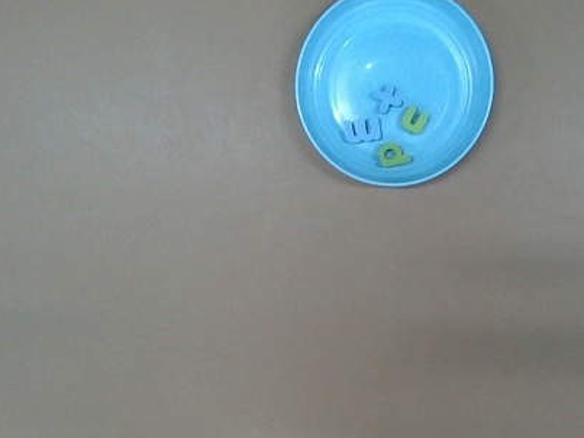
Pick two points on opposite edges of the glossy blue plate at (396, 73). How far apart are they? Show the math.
True size ≈ 19.8 cm
Edge pixels: (296, 84), (493, 84)
Size in pixels = 493 - 296 = 197 px
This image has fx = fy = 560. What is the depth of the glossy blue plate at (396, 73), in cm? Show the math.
Depth = focal length * true size / size in pixels = 560 * 19.8 / 197 = 56.3 cm
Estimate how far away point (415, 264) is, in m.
0.62
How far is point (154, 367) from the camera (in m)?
0.64
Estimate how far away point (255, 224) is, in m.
0.61
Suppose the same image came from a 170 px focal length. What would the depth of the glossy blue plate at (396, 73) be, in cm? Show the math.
Depth = focal length * true size / size in pixels = 170 * 19.8 / 197 = 17.1 cm
